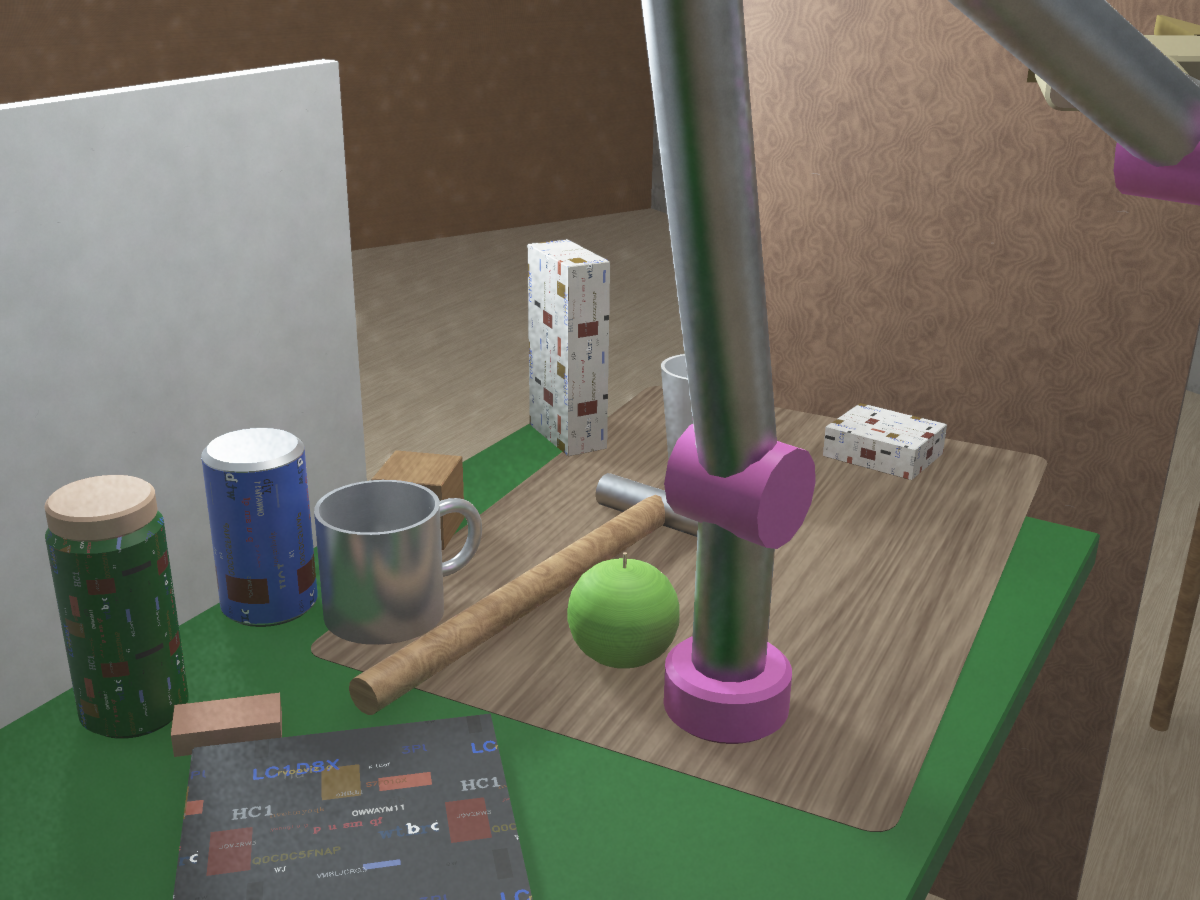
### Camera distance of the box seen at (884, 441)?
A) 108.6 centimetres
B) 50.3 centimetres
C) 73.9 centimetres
A)

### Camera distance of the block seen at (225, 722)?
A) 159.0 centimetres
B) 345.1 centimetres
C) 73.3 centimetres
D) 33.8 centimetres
C)

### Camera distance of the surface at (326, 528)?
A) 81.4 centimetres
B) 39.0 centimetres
A)

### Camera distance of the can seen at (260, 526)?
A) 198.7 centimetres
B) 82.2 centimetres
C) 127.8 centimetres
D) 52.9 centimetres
B)

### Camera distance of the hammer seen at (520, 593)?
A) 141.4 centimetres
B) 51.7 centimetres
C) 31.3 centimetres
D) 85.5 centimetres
D)

